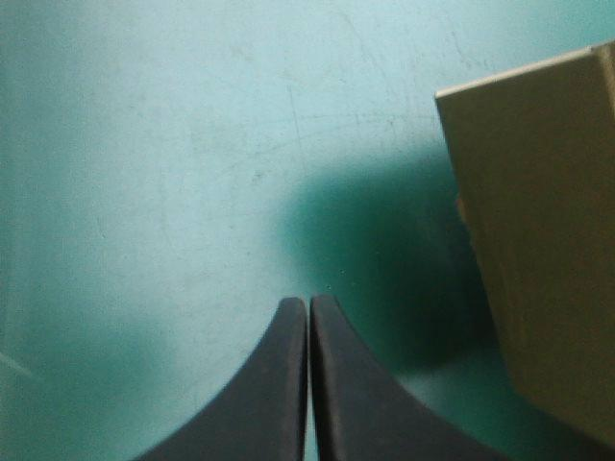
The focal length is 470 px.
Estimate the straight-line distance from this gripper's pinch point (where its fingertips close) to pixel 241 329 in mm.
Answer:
152

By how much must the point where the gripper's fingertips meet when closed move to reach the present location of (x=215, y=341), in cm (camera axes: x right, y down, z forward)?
(-4.9, 4.1, 13.6)

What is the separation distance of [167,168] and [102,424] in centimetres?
13.3

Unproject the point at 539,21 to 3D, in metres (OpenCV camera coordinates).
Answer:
(0.213, -0.168, 0.434)

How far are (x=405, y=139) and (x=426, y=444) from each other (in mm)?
298

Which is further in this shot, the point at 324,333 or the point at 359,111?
the point at 359,111

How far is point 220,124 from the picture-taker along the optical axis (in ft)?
0.944

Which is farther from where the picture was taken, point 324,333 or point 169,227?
point 169,227

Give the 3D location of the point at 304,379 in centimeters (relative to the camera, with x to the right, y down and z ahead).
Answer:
(0.0, 3.5, 9.6)

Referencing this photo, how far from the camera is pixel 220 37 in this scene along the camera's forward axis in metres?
0.302

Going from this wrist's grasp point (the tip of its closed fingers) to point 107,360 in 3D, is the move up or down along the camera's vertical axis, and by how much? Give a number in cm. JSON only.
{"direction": "down", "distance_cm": 4.4}

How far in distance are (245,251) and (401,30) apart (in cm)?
21.4

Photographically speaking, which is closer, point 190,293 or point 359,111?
point 190,293

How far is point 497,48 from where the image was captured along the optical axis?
40.3cm

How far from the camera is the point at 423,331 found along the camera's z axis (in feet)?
1.013

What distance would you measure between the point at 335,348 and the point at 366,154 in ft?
0.809

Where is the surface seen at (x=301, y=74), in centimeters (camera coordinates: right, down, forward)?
(-0.2, -8.9, 32.0)

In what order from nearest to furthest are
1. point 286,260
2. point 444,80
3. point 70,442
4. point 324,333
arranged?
point 324,333, point 70,442, point 286,260, point 444,80

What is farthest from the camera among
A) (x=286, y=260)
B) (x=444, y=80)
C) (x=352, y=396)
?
(x=444, y=80)

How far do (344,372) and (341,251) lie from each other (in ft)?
0.718

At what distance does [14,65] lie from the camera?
0.250 meters

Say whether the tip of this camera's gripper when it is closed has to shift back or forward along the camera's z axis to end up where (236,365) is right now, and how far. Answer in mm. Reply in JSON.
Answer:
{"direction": "forward", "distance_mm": 138}

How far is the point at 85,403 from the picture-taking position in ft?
0.742

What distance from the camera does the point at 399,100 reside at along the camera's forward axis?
34.8cm

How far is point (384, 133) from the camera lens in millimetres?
336

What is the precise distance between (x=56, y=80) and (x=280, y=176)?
0.436 ft

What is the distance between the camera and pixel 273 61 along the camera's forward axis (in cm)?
31.3
